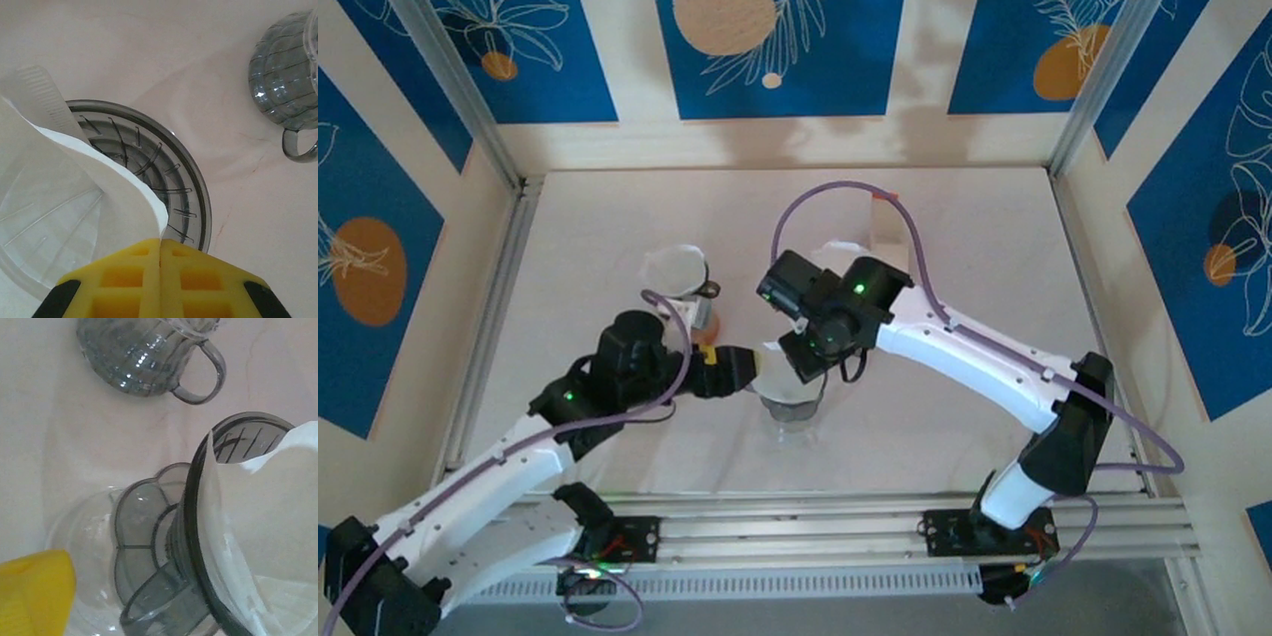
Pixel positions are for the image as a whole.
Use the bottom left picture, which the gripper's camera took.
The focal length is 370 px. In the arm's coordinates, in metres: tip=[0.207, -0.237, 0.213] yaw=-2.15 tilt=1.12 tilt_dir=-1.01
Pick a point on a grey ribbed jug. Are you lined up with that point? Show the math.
Grey ribbed jug: pixel (142, 339)
Spot straight below the gripper: (12, 607)
Offset right in the image: about 0.032 m
Offset up in the image: about 0.188 m
Image right, in the arm's axes = (cos(yaw), sin(yaw)) = (cos(-2.15), sin(-2.15)) = (-0.547, -0.837)
Image up, in the arm's axes = (-sin(yaw), cos(yaw)) = (0.837, -0.547)
Move = offset right * image right + offset up * image up = 0.032 * (-0.547, -0.837) + 0.188 * (0.837, -0.547) = (0.140, -0.130) m
Target = tip + move = (0.207, -0.237) + (0.140, -0.130) = (0.347, -0.367) m
Length of the move = sqrt(0.140^2 + (-0.130)^2) = 0.191 m
Lined up (within 0.02 m)? 0.191 >= 0.02, so no
